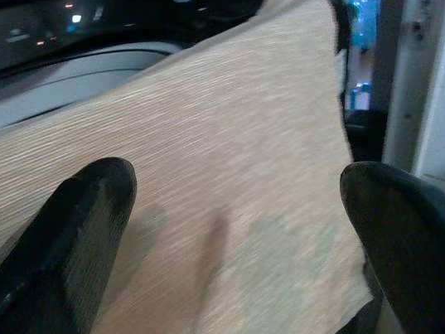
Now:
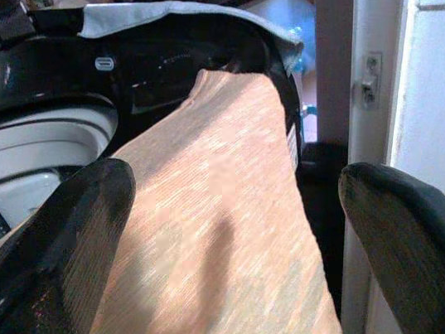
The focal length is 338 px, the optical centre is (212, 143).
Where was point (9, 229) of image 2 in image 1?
hidden
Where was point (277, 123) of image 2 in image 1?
[327, 35]
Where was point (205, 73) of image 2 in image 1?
out of view
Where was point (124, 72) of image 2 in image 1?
[199, 3]
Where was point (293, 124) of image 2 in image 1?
[344, 50]
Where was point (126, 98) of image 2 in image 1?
[198, 25]
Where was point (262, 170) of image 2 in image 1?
[310, 70]
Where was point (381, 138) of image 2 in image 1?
[425, 79]
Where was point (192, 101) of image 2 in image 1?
[258, 16]
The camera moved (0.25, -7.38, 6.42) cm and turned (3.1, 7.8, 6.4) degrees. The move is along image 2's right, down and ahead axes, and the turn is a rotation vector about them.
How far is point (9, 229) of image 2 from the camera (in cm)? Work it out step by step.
In image 1: hidden, so can't triangulate
Depth by eye ≈ 61.1 cm
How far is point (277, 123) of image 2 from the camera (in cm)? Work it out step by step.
In image 1: (327, 35)
Lens distortion: small
With the camera's turn undone = (327, 35) rotated by (-3.1, -7.8, -6.4) degrees = (265, 49)
Disparity in y = 49 − 123 = -74 px
Pixels from centre = 49 − 143 = -94 px
Depth = (focal length × move down − pixels from centre × move ahead) ÷ disparity = (338 × (-7.38) − (-94) × 6.42) ÷ (-74) = (-2494.44 − (-603.48)) ÷ (-74) = -1890.96 ÷ (-74) = 25.6 cm
